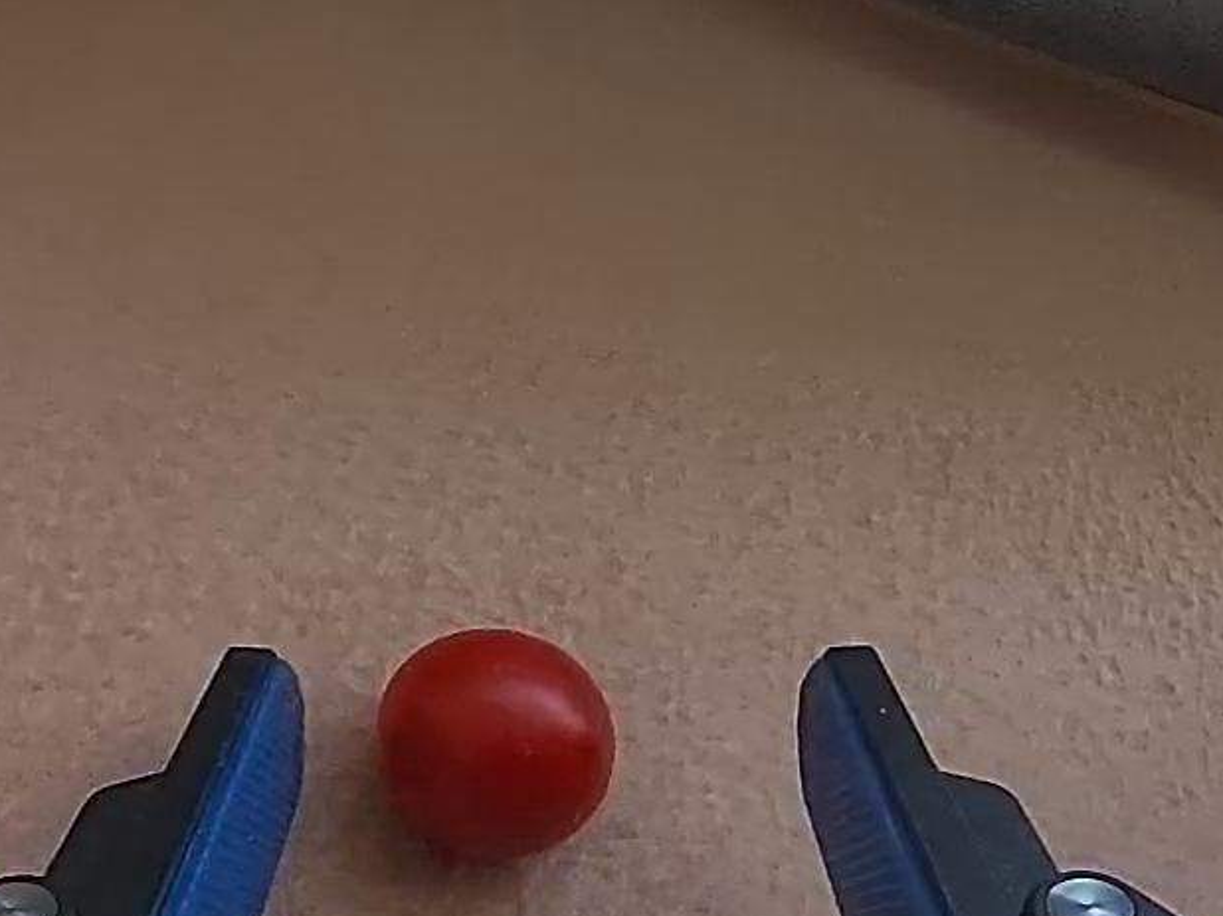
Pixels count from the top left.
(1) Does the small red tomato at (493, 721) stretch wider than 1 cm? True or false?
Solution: True.
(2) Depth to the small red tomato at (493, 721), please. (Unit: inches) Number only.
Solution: 4.7
